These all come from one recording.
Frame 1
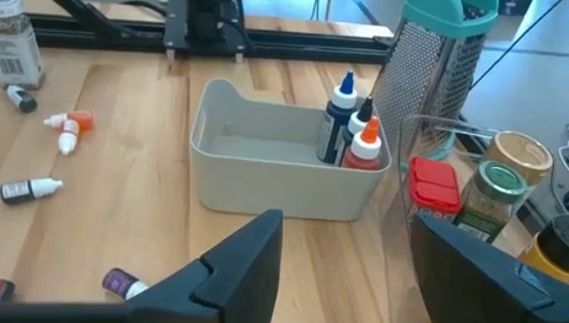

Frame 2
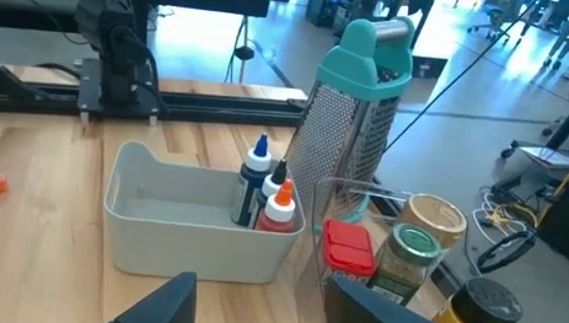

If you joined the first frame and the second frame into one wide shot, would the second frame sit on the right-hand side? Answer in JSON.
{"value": "yes"}
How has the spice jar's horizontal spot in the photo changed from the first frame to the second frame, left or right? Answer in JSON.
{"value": "left"}
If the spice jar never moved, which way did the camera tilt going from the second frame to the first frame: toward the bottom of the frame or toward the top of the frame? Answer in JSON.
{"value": "toward the bottom of the frame"}
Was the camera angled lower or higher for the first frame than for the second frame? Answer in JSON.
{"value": "lower"}
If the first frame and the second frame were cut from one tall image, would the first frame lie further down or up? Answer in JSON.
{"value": "down"}
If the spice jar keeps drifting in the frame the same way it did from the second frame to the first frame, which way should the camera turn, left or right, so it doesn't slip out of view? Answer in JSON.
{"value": "right"}
